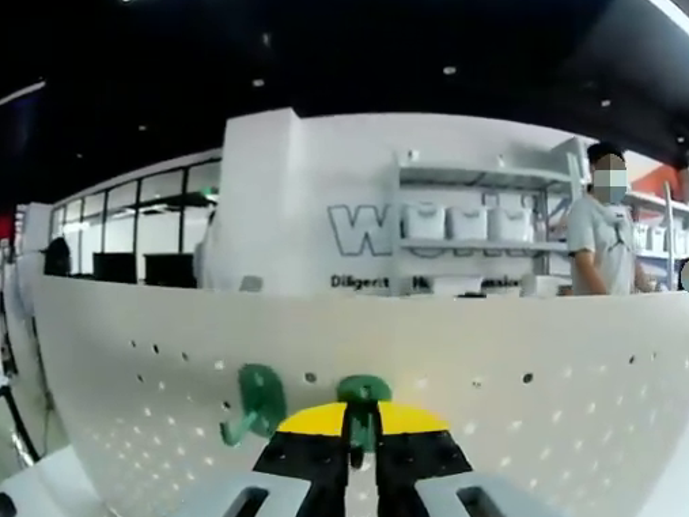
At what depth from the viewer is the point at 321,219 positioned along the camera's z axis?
8.773 feet

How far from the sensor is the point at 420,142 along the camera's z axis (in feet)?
8.205

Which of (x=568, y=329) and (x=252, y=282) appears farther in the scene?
(x=252, y=282)

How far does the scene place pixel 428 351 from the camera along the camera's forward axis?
4.52 inches

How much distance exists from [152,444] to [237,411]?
11.0cm

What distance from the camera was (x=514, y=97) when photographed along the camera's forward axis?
2002 mm

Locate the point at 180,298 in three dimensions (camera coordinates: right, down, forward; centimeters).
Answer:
(-8.9, 2.1, 13.7)

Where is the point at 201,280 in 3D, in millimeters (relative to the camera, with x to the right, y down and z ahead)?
(-1284, 192, 2360)

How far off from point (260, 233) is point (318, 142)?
1.060 meters

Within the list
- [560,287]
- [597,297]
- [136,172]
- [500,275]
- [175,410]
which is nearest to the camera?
[597,297]

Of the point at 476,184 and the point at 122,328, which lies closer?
the point at 122,328

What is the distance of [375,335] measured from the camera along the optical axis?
0.119 meters

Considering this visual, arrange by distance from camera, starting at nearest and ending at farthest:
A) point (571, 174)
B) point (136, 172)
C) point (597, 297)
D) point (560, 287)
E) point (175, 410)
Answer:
point (597, 297) < point (175, 410) < point (571, 174) < point (560, 287) < point (136, 172)

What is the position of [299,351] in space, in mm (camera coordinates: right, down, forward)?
(-21, 42, 125)

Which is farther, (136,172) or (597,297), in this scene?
(136,172)

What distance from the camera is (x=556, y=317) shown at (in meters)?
0.104

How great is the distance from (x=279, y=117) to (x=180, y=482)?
285.9cm

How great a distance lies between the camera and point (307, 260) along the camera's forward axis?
2689 millimetres

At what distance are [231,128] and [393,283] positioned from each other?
2194 millimetres

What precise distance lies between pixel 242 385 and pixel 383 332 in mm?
77

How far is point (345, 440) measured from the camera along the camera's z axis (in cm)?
7.8

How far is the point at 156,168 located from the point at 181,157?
538 mm

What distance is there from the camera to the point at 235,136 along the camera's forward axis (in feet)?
8.400
